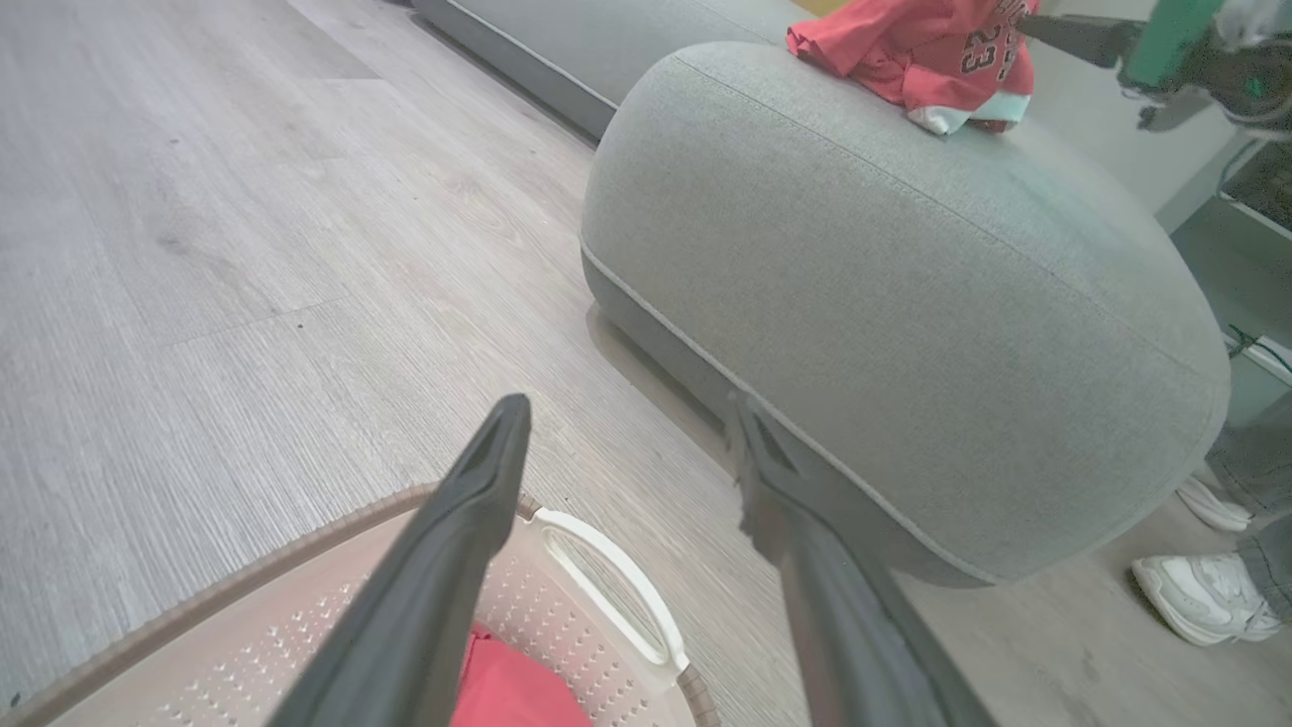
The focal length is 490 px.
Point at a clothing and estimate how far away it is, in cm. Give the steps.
Location: (931, 52)
Edge pixels: (824, 67), (1031, 67)
Size in pixels = 1031 − 824 = 207 px
True size ≈ 16.9 cm
Distance from the camera = focal length × true size ÷ size in pixels = 490 × 16.9 ÷ 207 = 40.0 cm
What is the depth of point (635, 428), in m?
0.569
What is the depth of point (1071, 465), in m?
0.341
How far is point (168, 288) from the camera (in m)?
0.496
